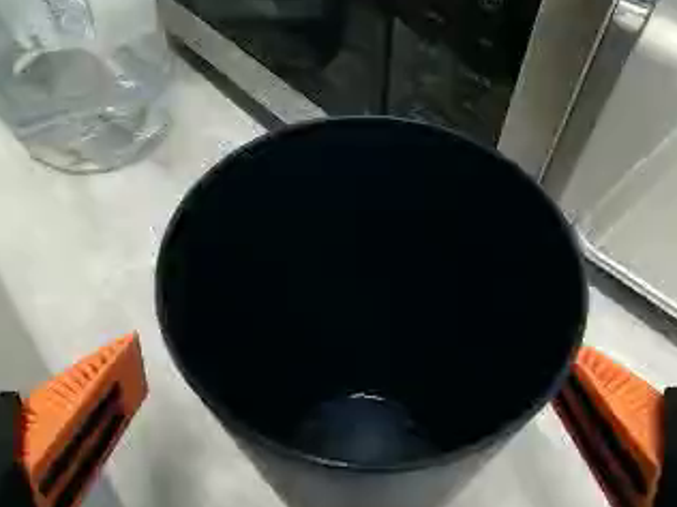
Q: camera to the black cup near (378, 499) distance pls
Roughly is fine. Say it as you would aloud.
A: eleven centimetres
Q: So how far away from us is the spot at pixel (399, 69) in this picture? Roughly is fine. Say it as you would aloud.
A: twenty-two centimetres
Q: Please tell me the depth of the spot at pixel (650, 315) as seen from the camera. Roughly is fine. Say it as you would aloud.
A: twenty-seven centimetres
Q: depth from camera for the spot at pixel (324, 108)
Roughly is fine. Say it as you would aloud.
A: twenty-eight centimetres
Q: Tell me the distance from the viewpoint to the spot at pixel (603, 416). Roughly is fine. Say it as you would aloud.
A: fourteen centimetres
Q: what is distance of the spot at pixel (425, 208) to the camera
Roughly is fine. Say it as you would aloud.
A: fifteen centimetres
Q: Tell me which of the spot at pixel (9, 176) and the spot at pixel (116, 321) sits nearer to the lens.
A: the spot at pixel (116, 321)
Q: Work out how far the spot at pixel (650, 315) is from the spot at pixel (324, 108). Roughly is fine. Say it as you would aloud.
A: twenty-one centimetres
